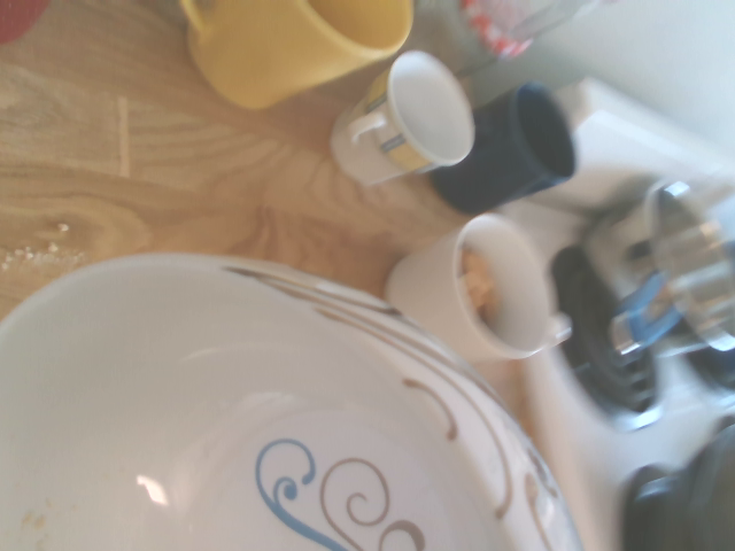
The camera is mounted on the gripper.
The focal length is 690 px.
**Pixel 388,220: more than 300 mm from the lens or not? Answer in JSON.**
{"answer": true}

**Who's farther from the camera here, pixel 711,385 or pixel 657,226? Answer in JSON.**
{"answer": "pixel 711,385"}

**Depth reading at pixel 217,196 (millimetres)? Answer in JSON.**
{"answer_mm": 429}

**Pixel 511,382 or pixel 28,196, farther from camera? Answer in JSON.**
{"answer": "pixel 511,382"}

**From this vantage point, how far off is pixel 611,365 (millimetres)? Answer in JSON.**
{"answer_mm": 660}

